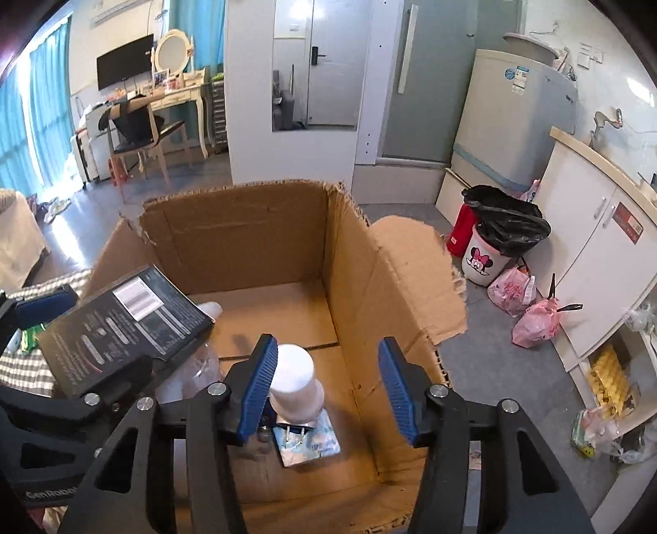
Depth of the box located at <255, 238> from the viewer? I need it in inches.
11.3 in
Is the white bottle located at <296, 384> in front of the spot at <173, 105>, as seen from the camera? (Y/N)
Y
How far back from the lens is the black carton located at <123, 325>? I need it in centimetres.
12.2 cm
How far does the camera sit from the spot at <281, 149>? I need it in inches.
41.9 in
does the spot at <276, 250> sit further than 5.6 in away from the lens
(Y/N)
Y
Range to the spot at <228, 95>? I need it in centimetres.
80.9 cm
